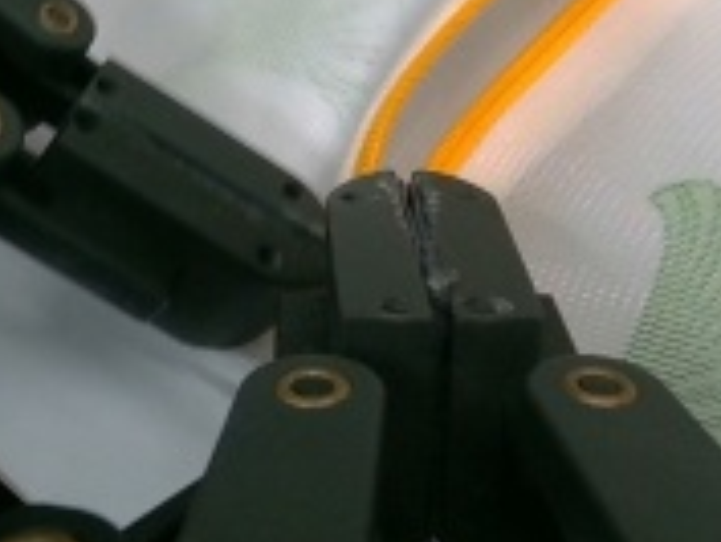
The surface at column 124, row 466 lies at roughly 12.8 centimetres from the camera.
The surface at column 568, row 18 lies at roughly 14.4 centimetres from the camera.
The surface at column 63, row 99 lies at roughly 12.0 centimetres from the camera.
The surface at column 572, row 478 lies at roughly 6.4 centimetres from the camera.
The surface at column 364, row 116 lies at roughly 14.3 centimetres from the camera.
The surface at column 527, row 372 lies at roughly 7.8 centimetres from the camera.
